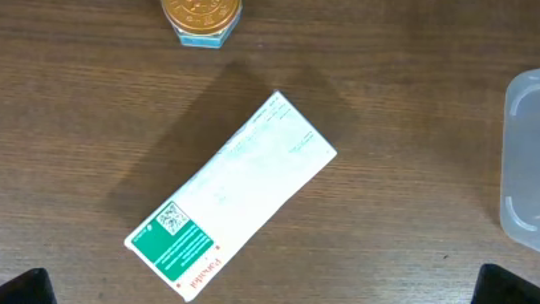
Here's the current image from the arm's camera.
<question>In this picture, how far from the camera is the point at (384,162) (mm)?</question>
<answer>approximately 283 mm</answer>
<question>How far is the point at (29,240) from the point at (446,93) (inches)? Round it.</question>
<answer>approximately 11 in</answer>
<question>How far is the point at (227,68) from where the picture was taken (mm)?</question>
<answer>approximately 268 mm</answer>
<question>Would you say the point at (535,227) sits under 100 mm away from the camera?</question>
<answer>no</answer>
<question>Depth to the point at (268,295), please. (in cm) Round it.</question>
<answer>approximately 28 cm</answer>
